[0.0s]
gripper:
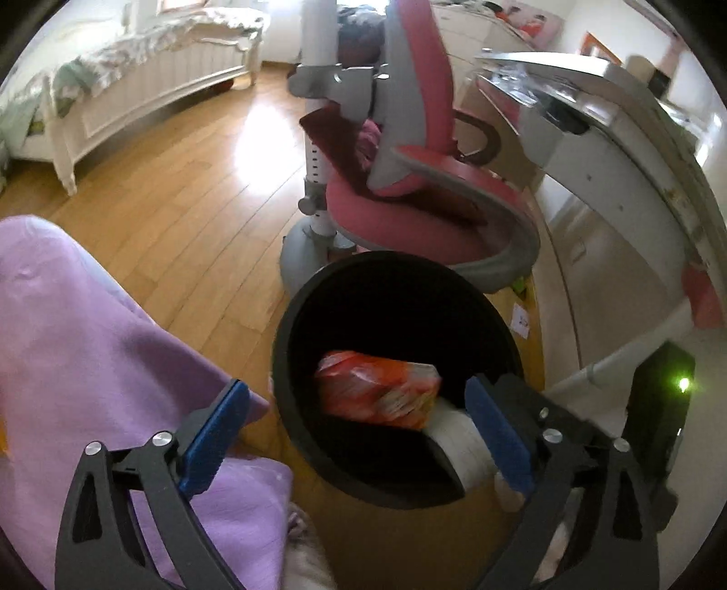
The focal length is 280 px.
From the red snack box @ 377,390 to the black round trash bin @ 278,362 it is 8.6cm.
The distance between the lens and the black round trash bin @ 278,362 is 22.8cm.
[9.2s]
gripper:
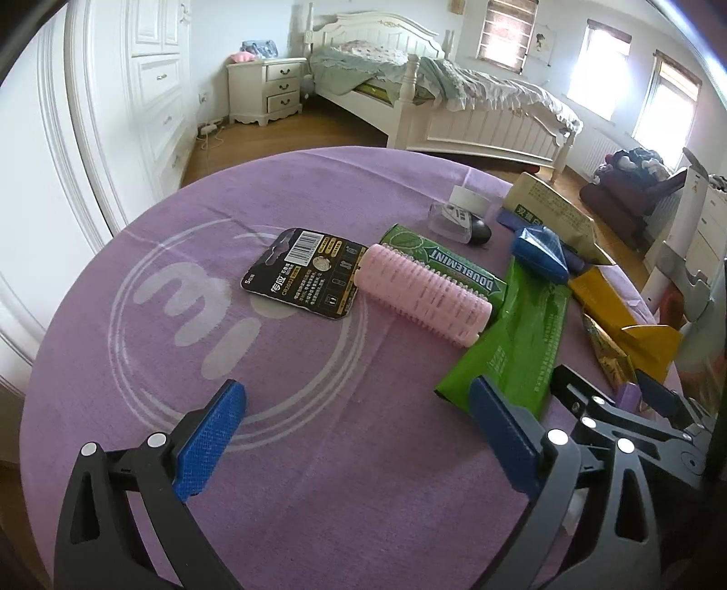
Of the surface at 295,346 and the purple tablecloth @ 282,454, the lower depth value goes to the purple tablecloth @ 282,454.
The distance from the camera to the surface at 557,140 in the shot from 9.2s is 157.6cm.
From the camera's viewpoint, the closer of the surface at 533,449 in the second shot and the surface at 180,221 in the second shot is the surface at 533,449 in the second shot.
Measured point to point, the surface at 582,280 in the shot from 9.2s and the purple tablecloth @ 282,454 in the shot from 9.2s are 25.3cm apart.
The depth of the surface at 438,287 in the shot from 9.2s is 13.3cm.
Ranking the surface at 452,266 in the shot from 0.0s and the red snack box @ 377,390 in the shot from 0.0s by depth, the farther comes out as the surface at 452,266 in the shot from 0.0s.
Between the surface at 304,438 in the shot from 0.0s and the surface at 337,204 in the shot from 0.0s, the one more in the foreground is the surface at 304,438 in the shot from 0.0s.
